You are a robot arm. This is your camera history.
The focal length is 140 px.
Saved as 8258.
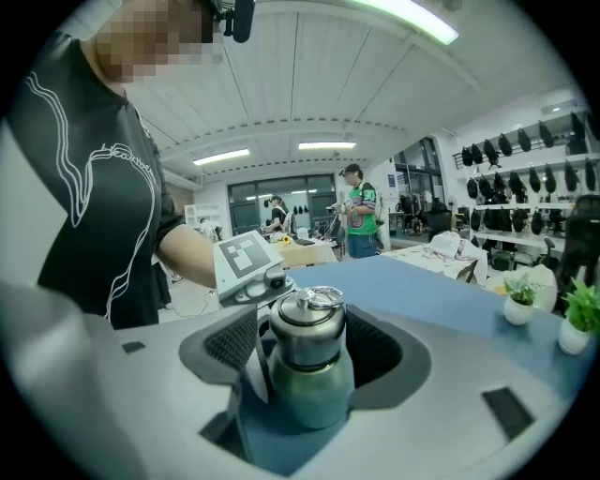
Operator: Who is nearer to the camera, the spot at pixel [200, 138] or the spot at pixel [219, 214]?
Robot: The spot at pixel [200, 138]
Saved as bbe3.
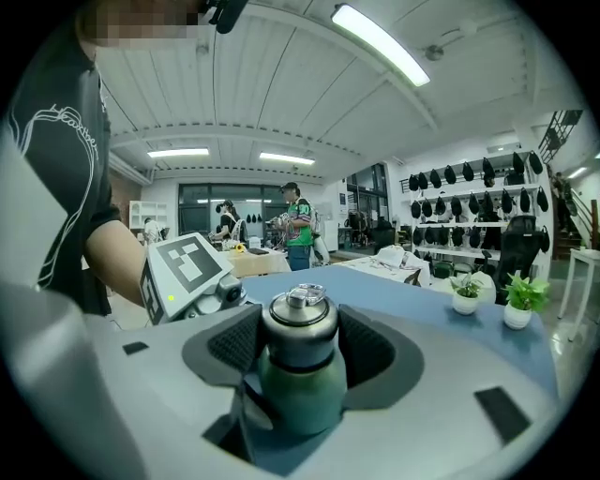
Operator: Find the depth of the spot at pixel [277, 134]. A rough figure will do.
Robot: Approx. 7 ft
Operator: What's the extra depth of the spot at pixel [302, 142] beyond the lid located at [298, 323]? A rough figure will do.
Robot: Approx. 8 ft
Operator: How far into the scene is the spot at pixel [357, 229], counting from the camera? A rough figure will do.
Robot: Approx. 16 ft
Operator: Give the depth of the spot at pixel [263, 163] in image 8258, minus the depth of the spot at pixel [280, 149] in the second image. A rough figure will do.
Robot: 3 ft
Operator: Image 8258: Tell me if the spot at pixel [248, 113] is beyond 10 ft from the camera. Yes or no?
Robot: No
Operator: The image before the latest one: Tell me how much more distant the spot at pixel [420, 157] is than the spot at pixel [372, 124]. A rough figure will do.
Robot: Approx. 6 ft
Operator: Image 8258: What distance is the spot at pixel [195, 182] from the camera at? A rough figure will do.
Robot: Approx. 11 ft
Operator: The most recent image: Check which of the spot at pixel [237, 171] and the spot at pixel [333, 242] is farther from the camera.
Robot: The spot at pixel [333, 242]
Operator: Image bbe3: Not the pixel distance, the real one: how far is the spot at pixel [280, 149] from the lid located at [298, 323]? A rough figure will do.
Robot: Approx. 11 ft
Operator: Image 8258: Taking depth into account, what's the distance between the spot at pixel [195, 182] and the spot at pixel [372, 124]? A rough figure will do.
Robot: Approx. 16 ft
